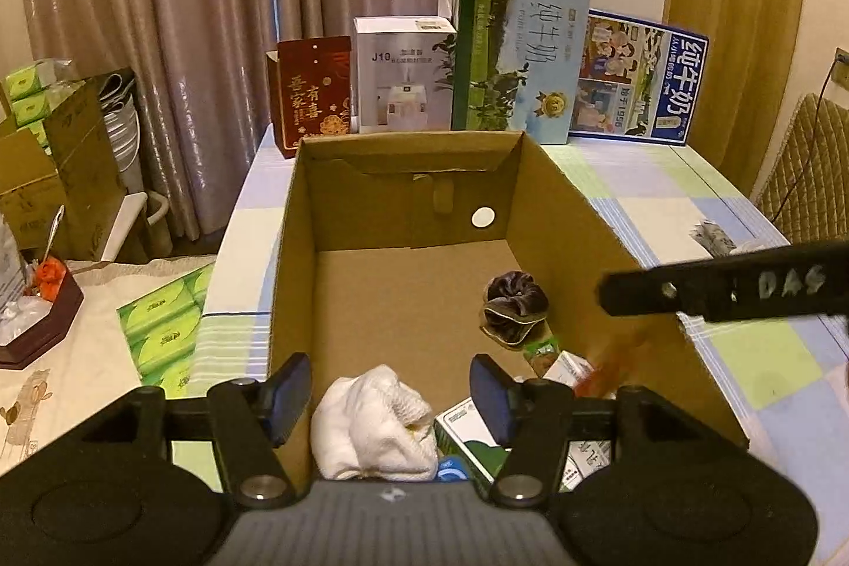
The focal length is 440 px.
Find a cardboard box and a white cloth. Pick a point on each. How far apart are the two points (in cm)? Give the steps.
Cardboard box: at (574, 212), depth: about 31.5 cm
White cloth: at (372, 426), depth: about 22.6 cm
Offset across the image: about 19.6 cm
Depth offset = 31.5 - 22.6 = 8.9 cm
Straight-line distance = sqrt(offset across the image^2 + depth offset^2) = sqrt(19.6^2 + 8.9^2) = 21.5 cm
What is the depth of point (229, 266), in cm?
44.0
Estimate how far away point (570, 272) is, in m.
0.326
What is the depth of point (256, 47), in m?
1.355
